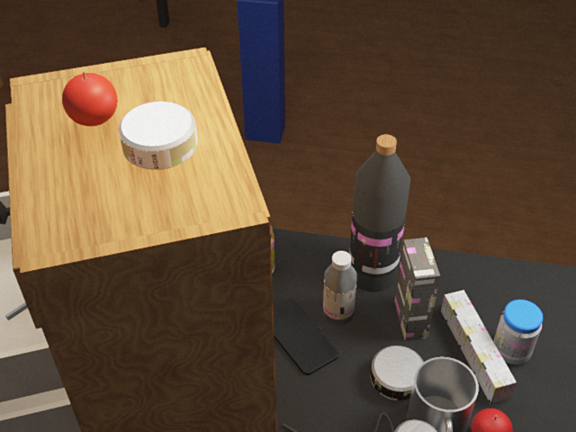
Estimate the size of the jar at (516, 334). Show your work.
Actual span ≈ 10.7 cm
Edge pixels: (508, 361), (528, 301)
Span in the image = √((528 - 508)² + (361 - 301)²) = 63 px
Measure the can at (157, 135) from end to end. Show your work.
Actual span ≈ 8.2 cm
Edge pixels: (121, 141), (195, 130)
Span in the image = √((195 - 121)² + (141 - 130)²) = 75 px
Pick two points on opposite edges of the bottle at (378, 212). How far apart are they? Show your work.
Actual span ≈ 8.4 cm
Edge pixels: (353, 211), (405, 215)
Span in the image = √((405 - 353)² + (215 - 211)²) = 52 px
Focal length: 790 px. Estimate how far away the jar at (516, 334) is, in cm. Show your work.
Depth = focal length × actual span / span in the image = 790 × 10.7 / 63 = 134.2 cm
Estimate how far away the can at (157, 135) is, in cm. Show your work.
Depth = focal length × actual span / span in the image = 790 × 8.2 / 75 = 86.4 cm
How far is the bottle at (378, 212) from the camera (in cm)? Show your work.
Depth = focal length × actual span / span in the image = 790 × 8.4 / 52 = 127.6 cm
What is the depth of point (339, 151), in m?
2.933
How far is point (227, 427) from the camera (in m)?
1.083
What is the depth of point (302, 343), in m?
1.315
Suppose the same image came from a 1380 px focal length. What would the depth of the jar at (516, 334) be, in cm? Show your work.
Depth = focal length × actual span / span in the image = 1380 × 10.7 / 63 = 234.4 cm
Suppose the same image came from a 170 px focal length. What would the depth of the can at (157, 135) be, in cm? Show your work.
Depth = focal length × actual span / span in the image = 170 × 8.2 / 75 = 18.6 cm
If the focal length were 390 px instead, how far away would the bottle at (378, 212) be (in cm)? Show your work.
Depth = focal length × actual span / span in the image = 390 × 8.4 / 52 = 63.0 cm
